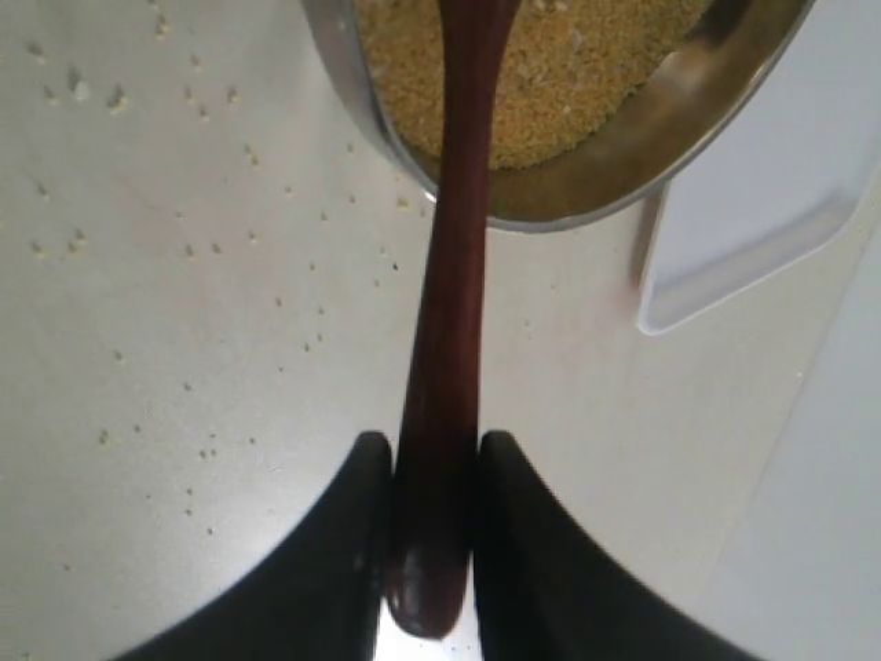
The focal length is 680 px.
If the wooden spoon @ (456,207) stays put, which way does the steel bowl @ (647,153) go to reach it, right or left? left
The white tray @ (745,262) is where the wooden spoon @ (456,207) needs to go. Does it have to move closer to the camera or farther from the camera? farther
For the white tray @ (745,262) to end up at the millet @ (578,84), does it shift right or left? left
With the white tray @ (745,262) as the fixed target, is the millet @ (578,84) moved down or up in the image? down
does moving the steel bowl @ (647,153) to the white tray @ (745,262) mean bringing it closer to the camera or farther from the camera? farther
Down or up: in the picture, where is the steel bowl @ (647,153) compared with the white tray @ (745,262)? up
